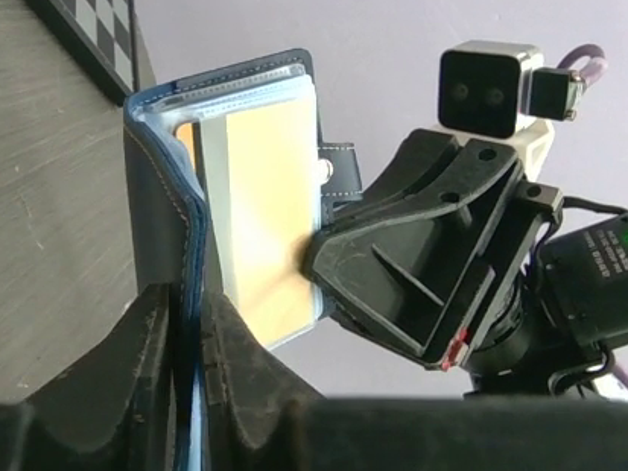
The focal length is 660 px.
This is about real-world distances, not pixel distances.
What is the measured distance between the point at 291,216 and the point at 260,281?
25mm

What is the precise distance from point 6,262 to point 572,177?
0.649 meters

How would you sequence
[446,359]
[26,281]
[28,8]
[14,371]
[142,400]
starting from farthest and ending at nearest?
[28,8]
[26,281]
[14,371]
[446,359]
[142,400]

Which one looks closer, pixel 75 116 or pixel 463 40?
pixel 75 116

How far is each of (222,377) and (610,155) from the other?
79.1 centimetres

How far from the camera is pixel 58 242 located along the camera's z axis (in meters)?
0.428

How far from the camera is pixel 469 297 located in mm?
290

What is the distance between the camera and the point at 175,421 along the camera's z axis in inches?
4.84

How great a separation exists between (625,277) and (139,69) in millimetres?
458

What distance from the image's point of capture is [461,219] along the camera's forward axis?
0.295m

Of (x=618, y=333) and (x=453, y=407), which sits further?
(x=618, y=333)

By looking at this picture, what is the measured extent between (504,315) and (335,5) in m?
0.507

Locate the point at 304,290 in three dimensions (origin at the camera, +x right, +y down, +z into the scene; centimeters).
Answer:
(-0.4, 2.1, 24.9)

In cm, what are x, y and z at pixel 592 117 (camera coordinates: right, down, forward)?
(30.1, -13.1, 78.6)

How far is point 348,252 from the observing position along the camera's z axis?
254mm

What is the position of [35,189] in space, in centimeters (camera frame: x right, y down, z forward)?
(-18.4, -3.1, 41.2)

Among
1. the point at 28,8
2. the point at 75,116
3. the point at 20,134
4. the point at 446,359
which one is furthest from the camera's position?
the point at 75,116

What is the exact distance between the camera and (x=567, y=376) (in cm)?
40.3

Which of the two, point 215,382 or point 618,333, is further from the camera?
point 618,333

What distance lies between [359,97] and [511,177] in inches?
19.43

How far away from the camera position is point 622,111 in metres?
0.784

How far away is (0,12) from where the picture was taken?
0.411 metres

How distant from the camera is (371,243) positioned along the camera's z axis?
0.262 m
